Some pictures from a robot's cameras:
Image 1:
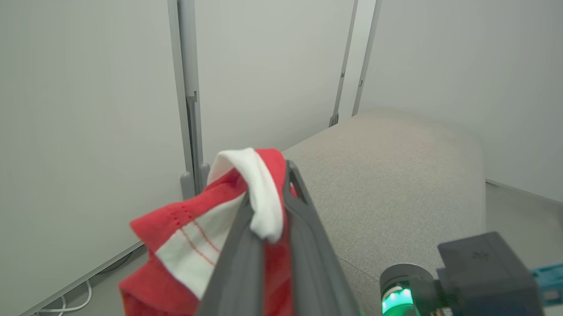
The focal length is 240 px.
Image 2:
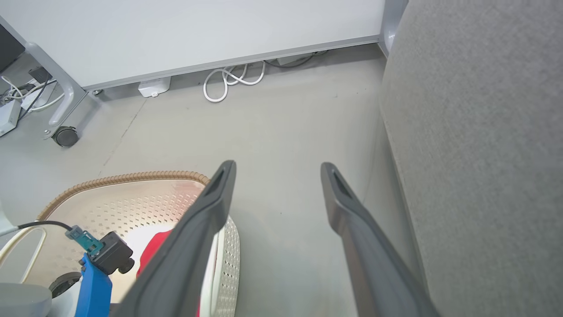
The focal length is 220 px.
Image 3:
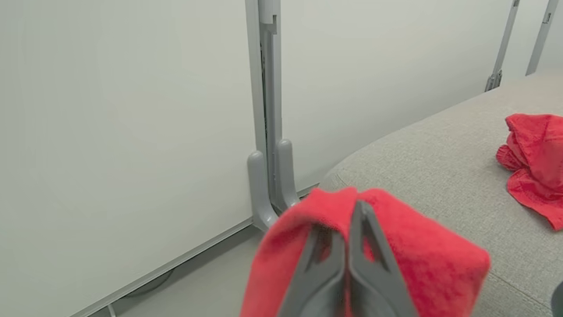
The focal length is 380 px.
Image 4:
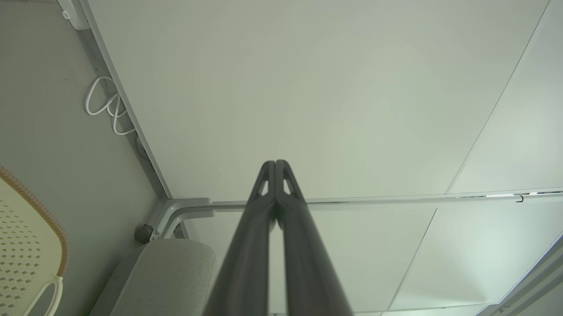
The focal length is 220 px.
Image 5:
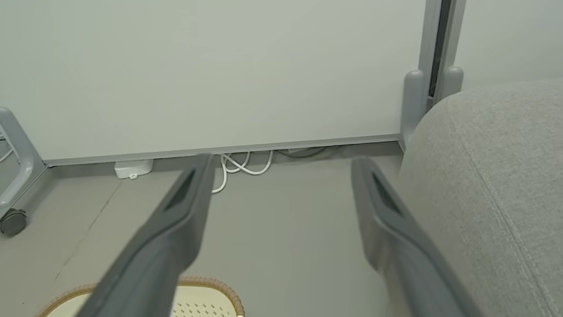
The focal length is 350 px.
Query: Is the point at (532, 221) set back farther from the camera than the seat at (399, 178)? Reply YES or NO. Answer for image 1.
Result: YES
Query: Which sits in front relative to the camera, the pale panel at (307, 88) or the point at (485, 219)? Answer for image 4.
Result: The pale panel at (307, 88)
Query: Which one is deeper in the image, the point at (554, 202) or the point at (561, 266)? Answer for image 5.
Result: The point at (554, 202)
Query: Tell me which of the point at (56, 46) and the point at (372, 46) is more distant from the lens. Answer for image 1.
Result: The point at (372, 46)
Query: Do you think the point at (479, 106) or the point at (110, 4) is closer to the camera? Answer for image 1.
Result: The point at (110, 4)
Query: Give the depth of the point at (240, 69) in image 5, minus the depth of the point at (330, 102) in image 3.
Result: -19.0 cm
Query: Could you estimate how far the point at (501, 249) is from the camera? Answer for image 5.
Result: Around 27.3 cm
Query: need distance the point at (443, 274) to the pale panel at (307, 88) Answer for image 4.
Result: Around 143.1 cm
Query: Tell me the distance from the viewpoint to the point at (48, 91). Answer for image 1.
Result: Around 44.4 cm
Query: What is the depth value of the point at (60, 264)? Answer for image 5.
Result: Around 73.2 cm
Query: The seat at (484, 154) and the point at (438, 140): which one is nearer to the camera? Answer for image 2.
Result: The seat at (484, 154)
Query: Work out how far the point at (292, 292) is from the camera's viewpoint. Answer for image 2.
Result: Around 33.0 cm
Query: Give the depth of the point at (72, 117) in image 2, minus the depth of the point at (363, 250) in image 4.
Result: -37.6 cm
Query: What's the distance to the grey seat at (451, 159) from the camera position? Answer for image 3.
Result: Around 53.9 cm
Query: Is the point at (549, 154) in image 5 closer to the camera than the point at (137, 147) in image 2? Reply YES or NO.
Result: YES
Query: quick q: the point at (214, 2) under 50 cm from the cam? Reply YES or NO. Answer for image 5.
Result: NO
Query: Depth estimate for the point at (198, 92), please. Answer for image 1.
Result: Around 73.0 cm
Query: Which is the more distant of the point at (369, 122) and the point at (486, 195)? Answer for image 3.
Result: The point at (369, 122)
